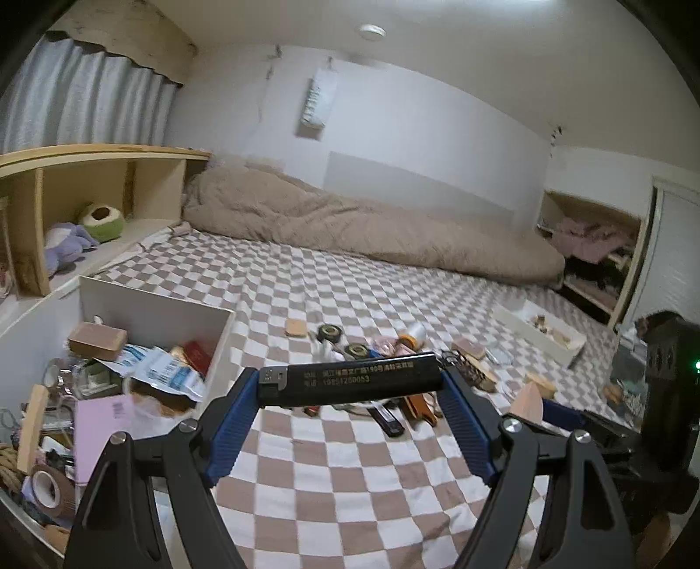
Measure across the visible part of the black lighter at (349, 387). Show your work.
Real size ≈ 1.8 cm
Edges: (347, 361), (351, 403)
Size in pixels = √((351 − 347)² + (403 − 361)²) = 42 px
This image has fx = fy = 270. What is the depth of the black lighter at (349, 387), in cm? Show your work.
Depth = focal length × real size ÷ size in pixels = 270 × 1.8 ÷ 42 = 11.6 cm
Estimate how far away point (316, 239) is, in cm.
100.3
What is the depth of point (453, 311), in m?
0.764
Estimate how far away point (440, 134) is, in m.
1.161
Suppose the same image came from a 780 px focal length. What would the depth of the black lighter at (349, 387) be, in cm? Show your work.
Depth = focal length × real size ÷ size in pixels = 780 × 1.8 ÷ 42 = 33.4 cm
